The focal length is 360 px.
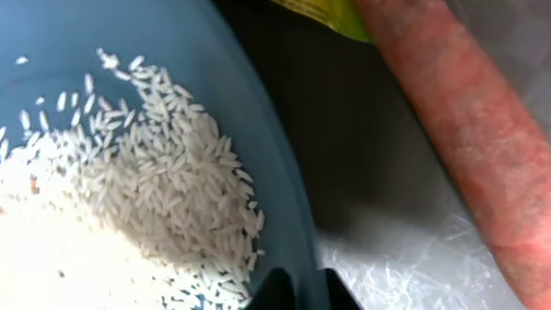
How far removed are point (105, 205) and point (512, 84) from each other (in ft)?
0.425

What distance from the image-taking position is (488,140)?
80mm

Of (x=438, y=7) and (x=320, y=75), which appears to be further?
(x=320, y=75)

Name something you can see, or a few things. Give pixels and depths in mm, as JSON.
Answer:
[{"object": "bowl", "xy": [78, 30], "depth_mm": 114}]

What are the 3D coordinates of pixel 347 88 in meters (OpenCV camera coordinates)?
(0.022, -0.020, 0.109)

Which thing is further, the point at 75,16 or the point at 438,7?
the point at 75,16

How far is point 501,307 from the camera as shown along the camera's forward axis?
0.109 metres

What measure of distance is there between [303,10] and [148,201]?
0.074 m

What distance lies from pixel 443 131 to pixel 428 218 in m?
0.036

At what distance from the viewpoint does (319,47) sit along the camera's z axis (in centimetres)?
10.9

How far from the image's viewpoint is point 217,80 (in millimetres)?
103

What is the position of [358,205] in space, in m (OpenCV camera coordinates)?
(0.027, 0.017, 0.114)

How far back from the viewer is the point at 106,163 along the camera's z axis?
116mm

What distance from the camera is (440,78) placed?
8.2cm

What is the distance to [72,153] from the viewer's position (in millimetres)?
119

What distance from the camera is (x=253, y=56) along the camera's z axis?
4.48 inches

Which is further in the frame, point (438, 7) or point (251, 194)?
point (251, 194)

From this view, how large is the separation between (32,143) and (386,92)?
0.384 ft
